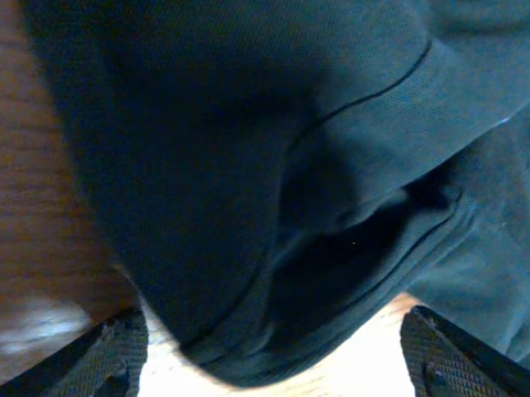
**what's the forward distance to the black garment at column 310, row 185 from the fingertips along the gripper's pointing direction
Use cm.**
3.2

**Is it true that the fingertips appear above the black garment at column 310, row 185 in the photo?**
no

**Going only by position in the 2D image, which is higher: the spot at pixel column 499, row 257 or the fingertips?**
the spot at pixel column 499, row 257

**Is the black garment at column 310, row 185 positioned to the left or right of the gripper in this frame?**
right

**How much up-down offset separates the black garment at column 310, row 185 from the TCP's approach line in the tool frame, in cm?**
2.7 up

